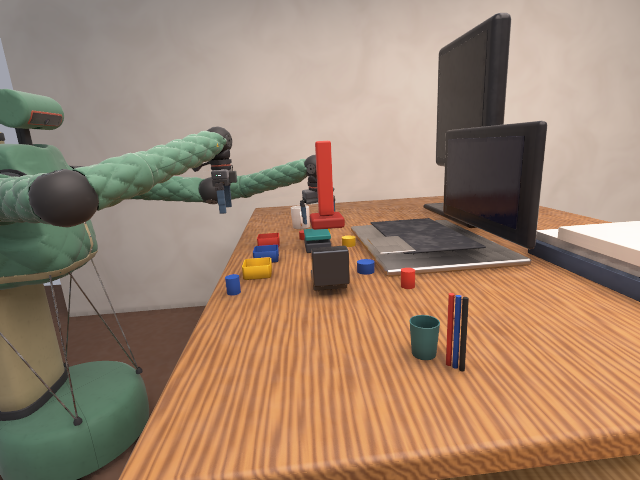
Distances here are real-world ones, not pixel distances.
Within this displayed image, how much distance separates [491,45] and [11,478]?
7.966 feet

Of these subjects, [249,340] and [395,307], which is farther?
[395,307]

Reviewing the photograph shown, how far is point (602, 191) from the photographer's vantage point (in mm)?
2858

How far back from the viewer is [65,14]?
2.25 metres

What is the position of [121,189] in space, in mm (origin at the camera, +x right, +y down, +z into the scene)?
(-431, -110, 792)

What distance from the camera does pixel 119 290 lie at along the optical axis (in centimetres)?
270.7

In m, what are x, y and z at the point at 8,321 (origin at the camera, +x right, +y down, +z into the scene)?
(-1.104, 0.289, 1.293)

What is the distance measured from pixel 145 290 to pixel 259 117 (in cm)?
152.3

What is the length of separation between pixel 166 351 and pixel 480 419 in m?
2.04

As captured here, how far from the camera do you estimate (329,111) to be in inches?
99.54

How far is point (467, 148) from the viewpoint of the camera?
1.46 metres

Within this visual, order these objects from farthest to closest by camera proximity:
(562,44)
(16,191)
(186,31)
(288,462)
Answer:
(562,44)
(186,31)
(16,191)
(288,462)

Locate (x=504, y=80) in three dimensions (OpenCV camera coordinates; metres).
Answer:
(0.760, -0.657, 1.504)

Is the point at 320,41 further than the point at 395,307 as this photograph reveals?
Yes

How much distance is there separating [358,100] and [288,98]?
483 millimetres

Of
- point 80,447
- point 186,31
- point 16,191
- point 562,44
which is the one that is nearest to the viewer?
point 16,191

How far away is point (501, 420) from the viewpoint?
53.6cm

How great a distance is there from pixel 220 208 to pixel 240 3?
6.065ft

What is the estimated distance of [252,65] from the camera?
2.41m

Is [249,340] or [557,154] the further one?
[557,154]

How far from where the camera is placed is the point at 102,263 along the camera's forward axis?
2.65 m

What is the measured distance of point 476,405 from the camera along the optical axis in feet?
1.86

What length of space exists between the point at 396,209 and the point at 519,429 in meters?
1.78
